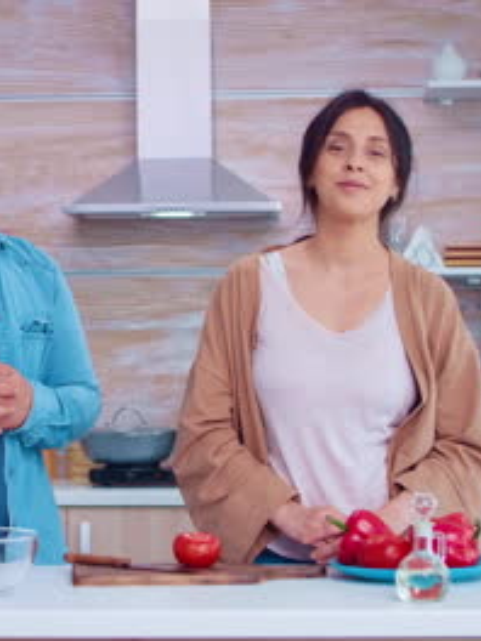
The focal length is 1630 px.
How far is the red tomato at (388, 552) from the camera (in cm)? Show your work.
Opposite edges: (359, 549), (410, 552)
True size ~ 6.3 cm
Apparent size = sqrt((410 - 359)**2 + (552 - 549)**2) = 51 px
Distance from the camera = focal length * true size / apparent size = 1630 * 6.3 / 51 = 201.4 cm
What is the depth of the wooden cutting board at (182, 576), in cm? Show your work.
Opposite edges: (70, 574), (323, 574)
True size ~ 31.8 cm
Apparent size = 323 - 70 = 253 px
Distance from the camera = focal length * true size / apparent size = 1630 * 31.8 / 253 = 204.9 cm
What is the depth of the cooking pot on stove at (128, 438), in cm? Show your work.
Opposite edges: (83, 440), (174, 440)
True size ~ 24.3 cm
Apparent size = 174 - 83 = 91 px
Distance from the camera = focal length * true size / apparent size = 1630 * 24.3 / 91 = 435.3 cm
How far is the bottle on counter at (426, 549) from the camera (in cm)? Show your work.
Opposite edges: (422, 492), (421, 601)
True size ~ 12.6 cm
Apparent size = sqrt((422 - 421)**2 + (601 - 492)**2) = 109 px
Distance from the camera = focal length * true size / apparent size = 1630 * 12.6 / 109 = 188.4 cm
